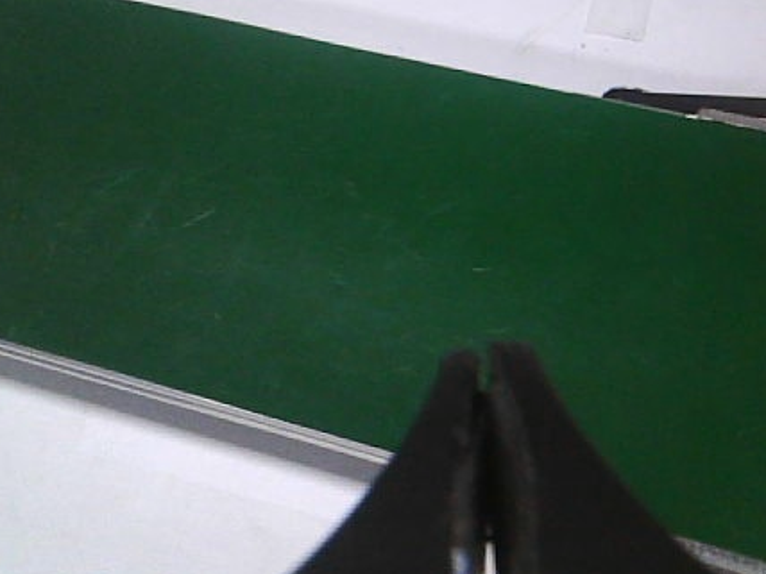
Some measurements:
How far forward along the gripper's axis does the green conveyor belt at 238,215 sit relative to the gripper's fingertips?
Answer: Roughly 7.7 inches.
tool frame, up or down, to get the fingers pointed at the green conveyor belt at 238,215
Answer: The gripper should go down.
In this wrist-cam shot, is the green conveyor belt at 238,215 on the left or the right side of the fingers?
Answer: The green conveyor belt at 238,215? left.
